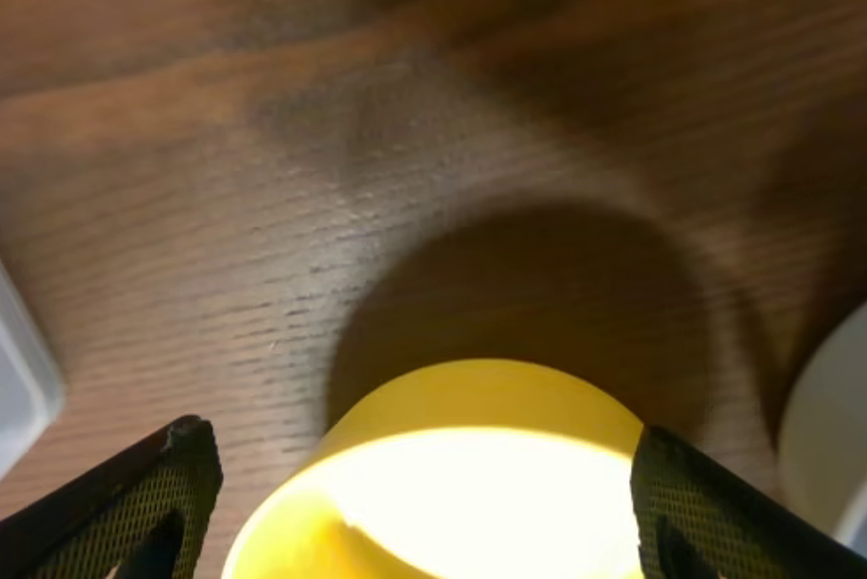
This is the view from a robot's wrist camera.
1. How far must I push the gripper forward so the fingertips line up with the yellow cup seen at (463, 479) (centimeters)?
4.6
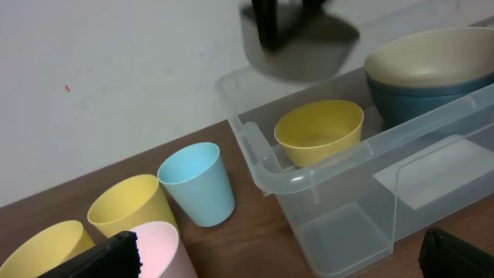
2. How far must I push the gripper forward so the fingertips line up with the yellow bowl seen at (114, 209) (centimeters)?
19.7
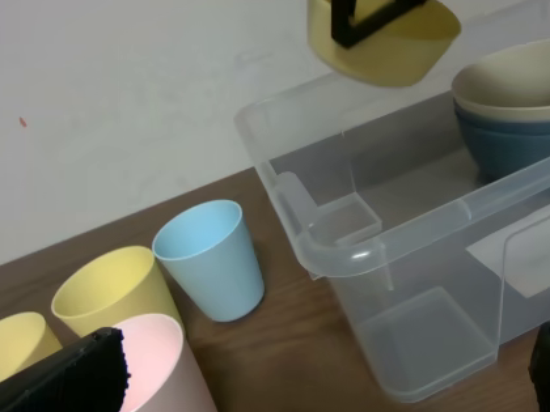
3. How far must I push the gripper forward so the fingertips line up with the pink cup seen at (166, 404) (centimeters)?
7.7
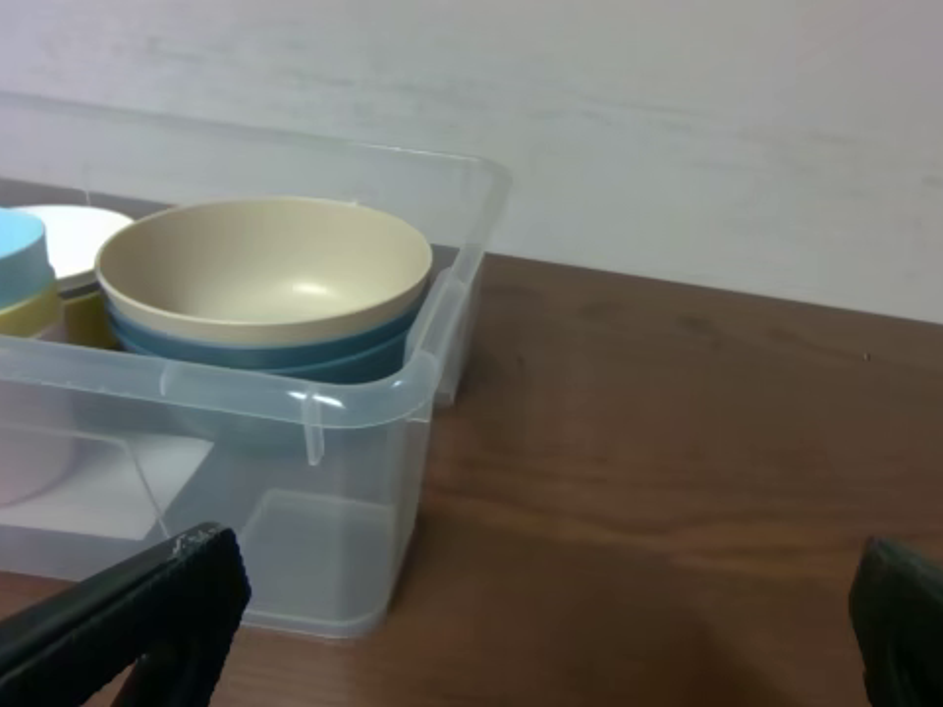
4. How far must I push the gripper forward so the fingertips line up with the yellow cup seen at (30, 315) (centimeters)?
16.0
